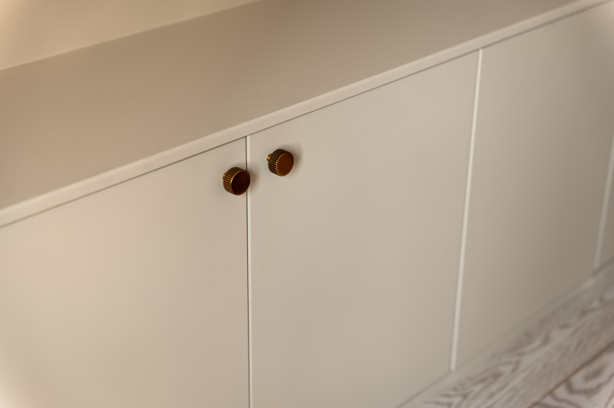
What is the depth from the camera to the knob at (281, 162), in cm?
130.8
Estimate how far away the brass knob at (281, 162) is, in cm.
130.8
